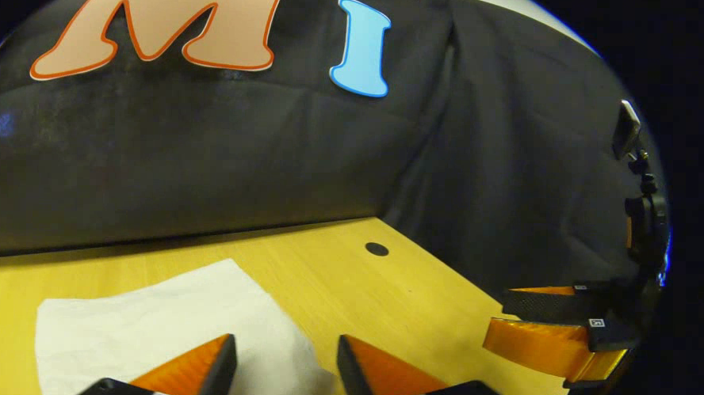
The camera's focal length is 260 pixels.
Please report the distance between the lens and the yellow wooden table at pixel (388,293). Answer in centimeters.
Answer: 38.4
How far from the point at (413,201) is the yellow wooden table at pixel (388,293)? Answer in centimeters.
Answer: 38.9
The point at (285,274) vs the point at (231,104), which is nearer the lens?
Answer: point at (231,104)
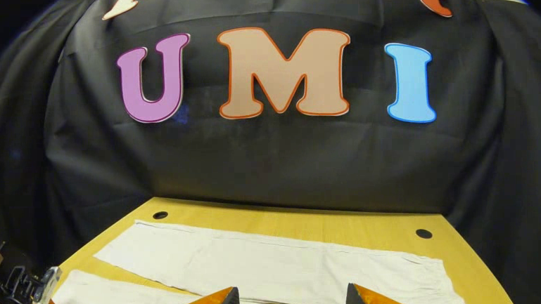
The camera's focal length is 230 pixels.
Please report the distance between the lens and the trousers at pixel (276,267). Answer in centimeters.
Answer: 39.3
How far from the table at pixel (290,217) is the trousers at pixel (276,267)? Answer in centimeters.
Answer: 23.0
